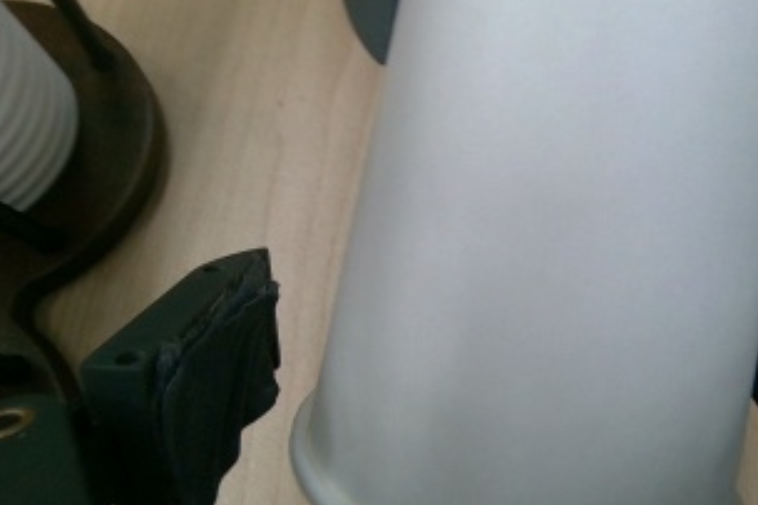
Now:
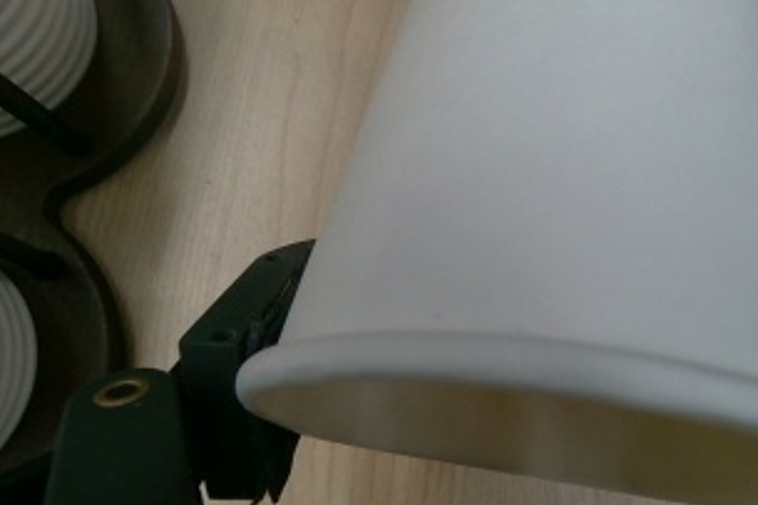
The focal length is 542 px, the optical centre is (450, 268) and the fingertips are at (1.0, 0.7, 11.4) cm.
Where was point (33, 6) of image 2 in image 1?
[2, 110]
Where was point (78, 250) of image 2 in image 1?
[46, 351]
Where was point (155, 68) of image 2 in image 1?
[134, 160]
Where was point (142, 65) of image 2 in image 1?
[121, 158]
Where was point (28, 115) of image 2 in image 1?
out of view
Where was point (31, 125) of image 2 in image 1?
out of view
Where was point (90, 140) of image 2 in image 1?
[64, 237]
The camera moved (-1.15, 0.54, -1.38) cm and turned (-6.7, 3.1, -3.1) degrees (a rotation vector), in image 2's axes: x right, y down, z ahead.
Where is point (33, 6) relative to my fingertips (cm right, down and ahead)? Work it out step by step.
Match in image 1: (2, 110)
Lens distortion: small
With the camera's turn undone = (2, 110) rotated by (6.7, -3.1, 3.1) degrees = (-61, 1)
Parallax in x = -61 − 33 = -94 px
Pixels from centre = -61 − 450 = -511 px
Depth = (focal length × move right − pixels from centre × move ahead) ÷ parallax = (542 × (-1.15) − (-511) × (-1.38)) ÷ (-94) = (-623.3 − 705.18) ÷ (-94) = -1328.48 ÷ (-94) = 14.1 cm
Right of the camera ≈ -11.0 cm
Down from the camera ≈ -6.9 cm
From the fingertips = (right, down, depth) − fingertips = (-11.0, -6.9, 14.1) − (1.0, 0.7, 11.4) = (-12.0, -7.6, 2.7) cm
Would the fingertips close on that exact spot? no
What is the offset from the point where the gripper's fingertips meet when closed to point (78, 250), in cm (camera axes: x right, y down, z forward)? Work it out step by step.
Match in image 1: (46, 351)
Lens distortion: small
With the camera's turn undone = (46, 351) rotated by (6.7, -3.1, 3.1) degrees = (0, 266)
Parallax in x = 0 − 78 = -78 px
Pixels from centre = 0 − 450 = -450 px
Depth = (focal length × move right − pixels from centre × move ahead) ÷ parallax = (542 × (-1.15) − (-450) × (-1.38)) ÷ (-78) = (-623.3 − 621) ÷ (-78) = -1244.3 ÷ (-78) = 16.0 cm
Right of the camera = (x − centre x) × depth ÷ focal length = (78 − 450) × 16.0 ÷ 542 = -11.0 cm
Down from the camera = (y − centre y) × depth ÷ focal length = (250 − 268) × 16.0 ÷ 542 = -0.5 cm
From the fingertips = (right, down, depth) − fingertips = (-11.0, -0.5, 16.0) − (1.0, 0.7, 11.4) = (-12.0, -1.2, 4.6) cm
Would the fingertips close on that exact spot? no
